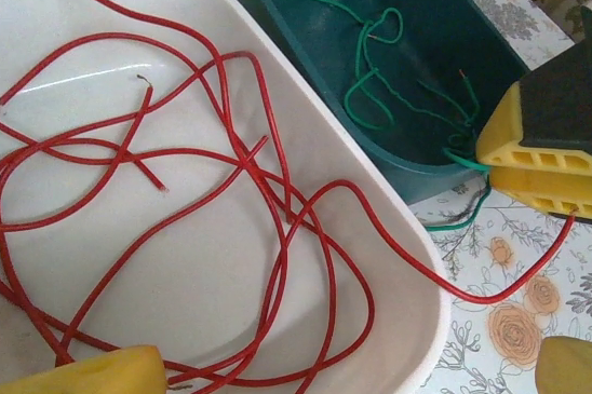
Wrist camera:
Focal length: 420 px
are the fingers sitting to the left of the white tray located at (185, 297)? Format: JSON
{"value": false}
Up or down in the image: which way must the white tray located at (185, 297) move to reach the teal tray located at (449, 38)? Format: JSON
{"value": "up"}
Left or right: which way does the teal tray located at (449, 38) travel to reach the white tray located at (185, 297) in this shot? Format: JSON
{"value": "left"}
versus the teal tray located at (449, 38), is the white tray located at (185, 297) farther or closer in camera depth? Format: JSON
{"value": "closer"}
